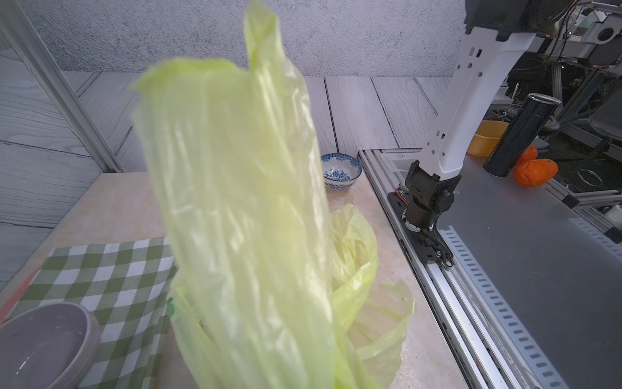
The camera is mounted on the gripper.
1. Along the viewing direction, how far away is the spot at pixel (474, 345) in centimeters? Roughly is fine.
34
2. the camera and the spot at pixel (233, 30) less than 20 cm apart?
no
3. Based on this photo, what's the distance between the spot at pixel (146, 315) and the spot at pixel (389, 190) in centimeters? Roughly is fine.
54
